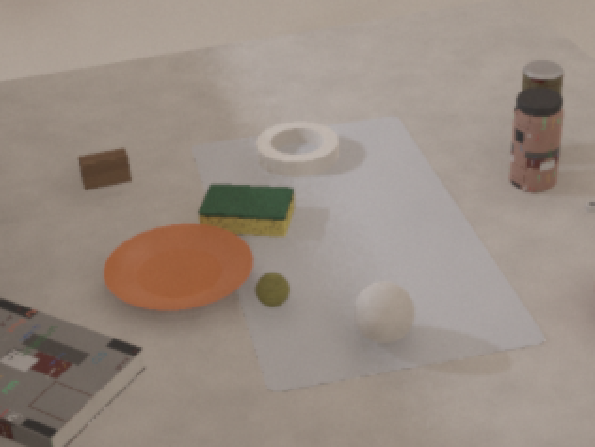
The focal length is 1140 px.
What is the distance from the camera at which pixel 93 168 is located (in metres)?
1.538

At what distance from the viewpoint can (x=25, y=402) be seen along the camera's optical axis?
3.776ft

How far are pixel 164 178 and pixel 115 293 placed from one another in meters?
0.291

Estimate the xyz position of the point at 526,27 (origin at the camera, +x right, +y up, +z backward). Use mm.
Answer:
(390, 334, -1949)

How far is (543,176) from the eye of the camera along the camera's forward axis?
58.27 inches

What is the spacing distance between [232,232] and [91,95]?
503 millimetres

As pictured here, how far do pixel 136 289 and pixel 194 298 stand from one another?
0.076 m

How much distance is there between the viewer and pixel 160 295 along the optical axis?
4.375ft

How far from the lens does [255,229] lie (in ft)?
4.698

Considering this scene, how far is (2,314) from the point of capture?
1279 mm

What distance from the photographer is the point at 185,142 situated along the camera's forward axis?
5.435 ft

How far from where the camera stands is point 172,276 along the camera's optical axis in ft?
4.478

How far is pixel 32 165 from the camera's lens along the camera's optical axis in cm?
161.9

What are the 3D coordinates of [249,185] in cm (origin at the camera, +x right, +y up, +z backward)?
(-6.3, 4.9, -148.2)

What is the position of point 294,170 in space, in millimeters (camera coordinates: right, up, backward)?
(-4, 72, -1553)
